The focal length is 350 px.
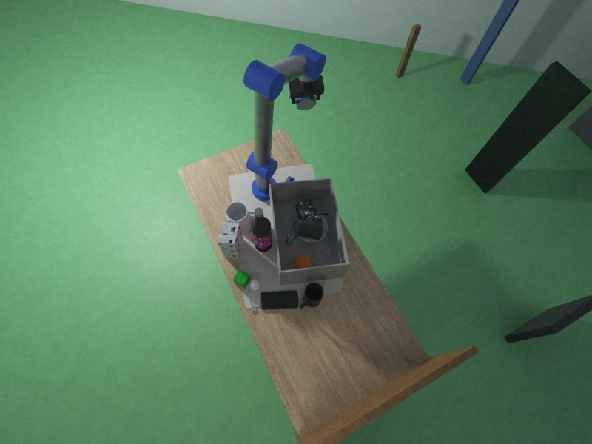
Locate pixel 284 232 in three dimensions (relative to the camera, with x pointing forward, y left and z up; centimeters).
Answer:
(153.2, 5.0, -4.7)

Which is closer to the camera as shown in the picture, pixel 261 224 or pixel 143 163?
pixel 261 224

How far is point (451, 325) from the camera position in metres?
2.152

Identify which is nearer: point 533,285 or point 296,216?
point 296,216

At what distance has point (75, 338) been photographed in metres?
2.054

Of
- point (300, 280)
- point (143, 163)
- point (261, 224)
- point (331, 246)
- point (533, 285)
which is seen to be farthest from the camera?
point (143, 163)

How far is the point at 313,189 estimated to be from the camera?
4.999 ft

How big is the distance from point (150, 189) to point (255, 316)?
1.537 meters

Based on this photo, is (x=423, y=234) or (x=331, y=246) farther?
(x=423, y=234)

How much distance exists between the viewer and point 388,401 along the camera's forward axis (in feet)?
3.161

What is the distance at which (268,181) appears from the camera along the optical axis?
151.9 cm

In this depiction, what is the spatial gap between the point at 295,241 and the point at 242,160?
48.9cm

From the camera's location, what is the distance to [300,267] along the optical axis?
1.399 m

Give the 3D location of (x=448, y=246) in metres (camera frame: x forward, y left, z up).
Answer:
(2.376, -1.028, -0.167)

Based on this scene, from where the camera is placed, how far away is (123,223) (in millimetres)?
2378

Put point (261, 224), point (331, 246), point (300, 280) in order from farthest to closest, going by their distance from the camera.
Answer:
1. point (331, 246)
2. point (300, 280)
3. point (261, 224)

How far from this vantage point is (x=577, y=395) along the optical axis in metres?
2.002

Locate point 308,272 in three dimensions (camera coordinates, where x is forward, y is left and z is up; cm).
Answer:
(133.0, -4.9, -19.1)

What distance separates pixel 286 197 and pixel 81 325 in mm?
1522

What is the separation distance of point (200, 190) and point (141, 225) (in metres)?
0.983

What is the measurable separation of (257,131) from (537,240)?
218.3 centimetres

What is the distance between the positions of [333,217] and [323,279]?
0.852 feet

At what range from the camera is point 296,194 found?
1.538 meters
